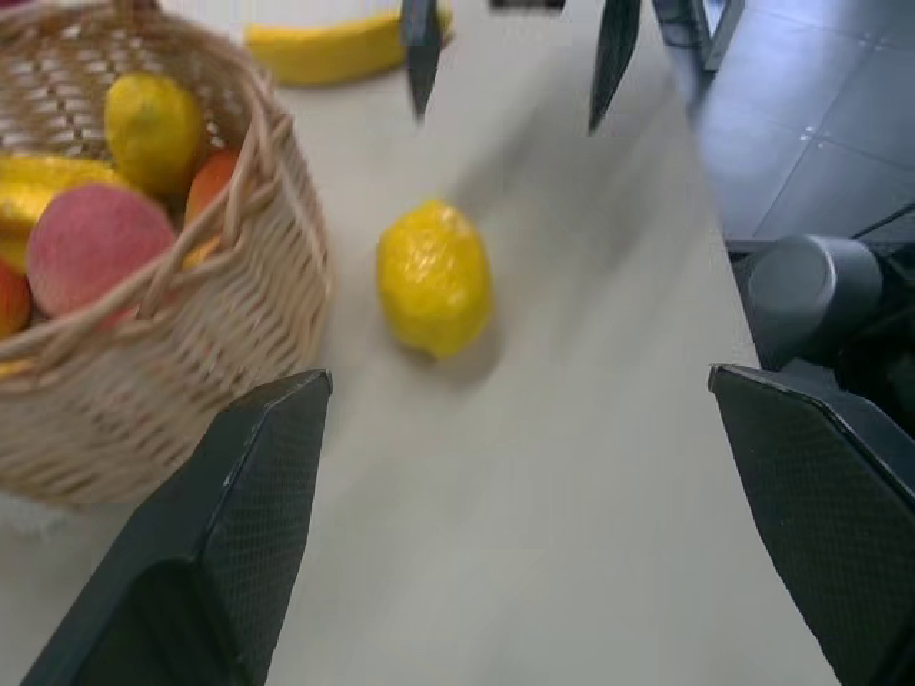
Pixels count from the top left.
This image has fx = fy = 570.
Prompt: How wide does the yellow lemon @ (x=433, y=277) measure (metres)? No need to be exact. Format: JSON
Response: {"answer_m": 0.05}

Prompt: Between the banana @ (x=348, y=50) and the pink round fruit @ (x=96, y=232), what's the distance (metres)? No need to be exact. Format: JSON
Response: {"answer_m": 0.22}

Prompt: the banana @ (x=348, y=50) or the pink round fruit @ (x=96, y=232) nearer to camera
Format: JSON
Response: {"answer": "pink round fruit"}

